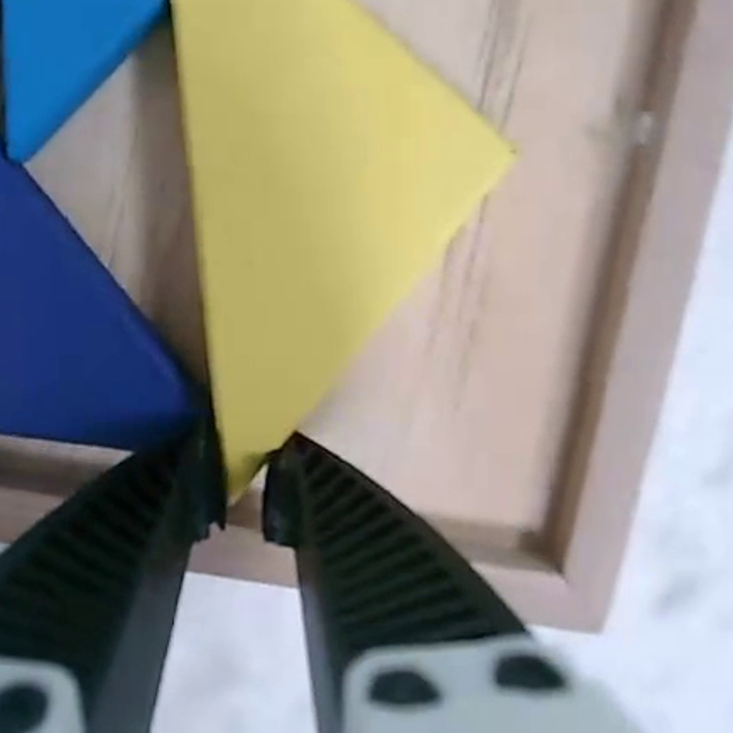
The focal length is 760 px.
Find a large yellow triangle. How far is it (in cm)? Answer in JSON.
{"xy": [306, 195], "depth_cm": 12.1}
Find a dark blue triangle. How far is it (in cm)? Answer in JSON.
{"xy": [44, 338], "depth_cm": 13.0}
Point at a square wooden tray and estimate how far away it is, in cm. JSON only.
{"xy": [627, 345], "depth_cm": 12.2}
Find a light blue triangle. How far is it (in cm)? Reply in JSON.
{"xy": [61, 17], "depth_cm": 11.8}
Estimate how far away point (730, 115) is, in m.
0.114
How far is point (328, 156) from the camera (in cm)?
12.0
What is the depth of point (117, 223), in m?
0.129
